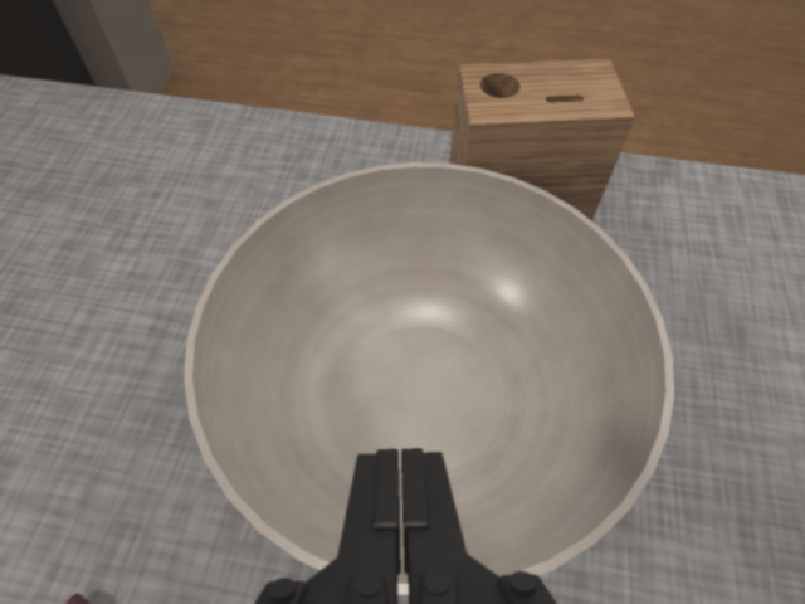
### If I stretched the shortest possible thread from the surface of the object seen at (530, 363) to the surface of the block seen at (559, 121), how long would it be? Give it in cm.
1.7 cm

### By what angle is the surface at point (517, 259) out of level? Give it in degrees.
56°

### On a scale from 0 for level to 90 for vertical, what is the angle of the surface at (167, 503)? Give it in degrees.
0°

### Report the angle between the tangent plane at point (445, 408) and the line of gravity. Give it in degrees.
90°

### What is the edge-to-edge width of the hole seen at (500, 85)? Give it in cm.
2.0 cm

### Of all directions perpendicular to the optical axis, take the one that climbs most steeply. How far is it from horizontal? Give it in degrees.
33°

